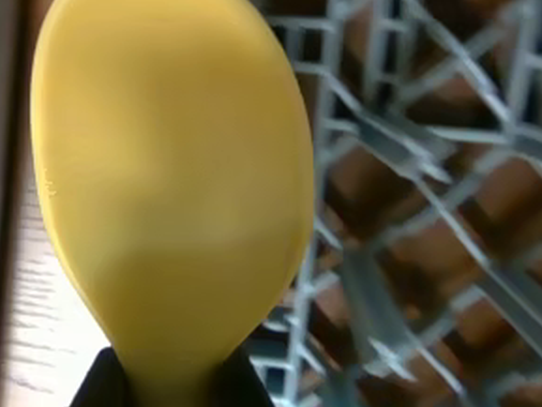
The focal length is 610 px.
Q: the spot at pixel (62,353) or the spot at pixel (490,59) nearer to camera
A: The nearer one is the spot at pixel (490,59).
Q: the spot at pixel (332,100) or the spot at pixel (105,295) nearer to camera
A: The nearer one is the spot at pixel (105,295).
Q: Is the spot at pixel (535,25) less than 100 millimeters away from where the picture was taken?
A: No
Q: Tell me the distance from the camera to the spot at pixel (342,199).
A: 252 millimeters or so.
